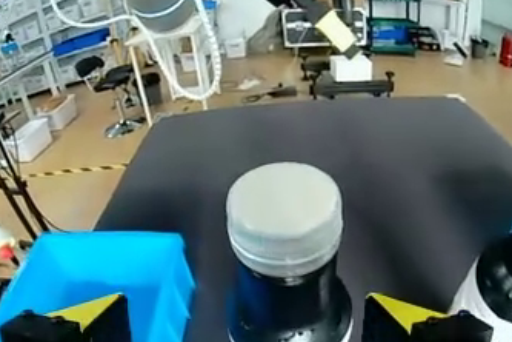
What depth does the camera see the bottle located at (509, 288) at? Answer in a sentence.
The camera is 4.9 inches from the bottle located at (509, 288).

What depth does the camera see the blue bin located at (54, 273) at? Answer in a sentence.
The camera is 11.6 inches from the blue bin located at (54, 273).

What depth does the camera see the cap located at (283, 204) at? Answer in a sentence.
The camera is 4.2 inches from the cap located at (283, 204).

